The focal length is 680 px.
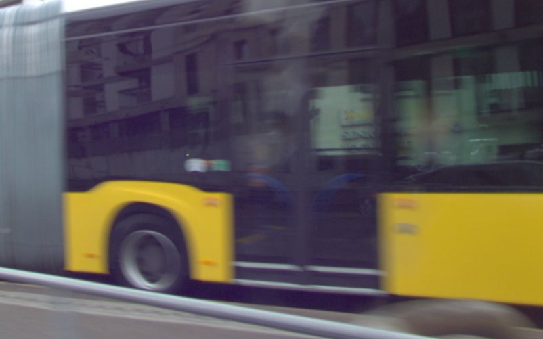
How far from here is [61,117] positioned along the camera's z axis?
23.2 ft

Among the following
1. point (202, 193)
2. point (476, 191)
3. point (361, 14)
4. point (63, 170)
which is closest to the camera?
point (476, 191)

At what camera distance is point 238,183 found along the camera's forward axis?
6274 mm

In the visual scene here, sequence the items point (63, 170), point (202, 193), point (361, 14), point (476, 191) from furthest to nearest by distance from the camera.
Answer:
point (63, 170) > point (202, 193) > point (361, 14) > point (476, 191)

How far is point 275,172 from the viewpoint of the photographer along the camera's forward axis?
6.27 meters

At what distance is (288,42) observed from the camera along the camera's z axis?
6.18 meters

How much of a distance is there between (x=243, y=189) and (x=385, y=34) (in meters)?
1.79

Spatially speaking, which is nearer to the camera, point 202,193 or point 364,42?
point 364,42

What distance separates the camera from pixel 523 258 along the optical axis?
18.3ft

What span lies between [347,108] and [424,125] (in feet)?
8.00

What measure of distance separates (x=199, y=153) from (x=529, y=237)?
282 centimetres

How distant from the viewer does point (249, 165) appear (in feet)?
20.5

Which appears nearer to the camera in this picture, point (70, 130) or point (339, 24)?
point (339, 24)

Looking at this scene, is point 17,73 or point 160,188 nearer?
point 160,188

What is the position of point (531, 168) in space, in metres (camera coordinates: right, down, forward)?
(1.93, -0.01, 5.60)

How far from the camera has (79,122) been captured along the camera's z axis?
693 centimetres

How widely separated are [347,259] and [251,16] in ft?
7.44

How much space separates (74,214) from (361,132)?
3.09 m

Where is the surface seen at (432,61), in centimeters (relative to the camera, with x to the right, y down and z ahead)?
(176, -118, 806)

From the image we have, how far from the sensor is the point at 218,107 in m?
6.58

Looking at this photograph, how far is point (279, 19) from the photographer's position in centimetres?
619

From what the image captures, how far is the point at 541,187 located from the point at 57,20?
4.93 metres

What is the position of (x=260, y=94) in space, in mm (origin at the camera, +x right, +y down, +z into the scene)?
(-135, -746, 7018)
